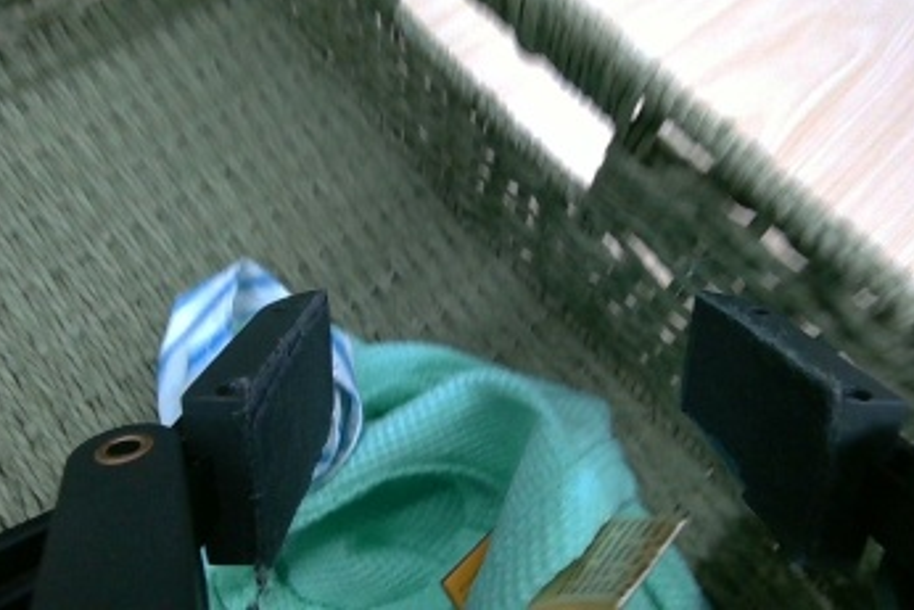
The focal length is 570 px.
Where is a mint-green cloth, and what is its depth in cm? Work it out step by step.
Pixel: (490, 452)
Opposite edges: (450, 569), (454, 353)
Size in the image = √((454 − 450)² + (569 − 353)²) = 216 px
Physical size ≈ 6.7 cm
Depth = focal length × physical size ÷ size in the image = 570 × 6.7 ÷ 216 = 17.7 cm
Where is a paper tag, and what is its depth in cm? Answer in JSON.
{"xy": [458, 584], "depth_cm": 17.3}
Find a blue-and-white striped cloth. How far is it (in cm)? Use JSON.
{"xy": [215, 307], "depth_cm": 17.7}
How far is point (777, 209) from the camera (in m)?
0.100
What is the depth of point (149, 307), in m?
0.202
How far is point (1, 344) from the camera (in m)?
0.193
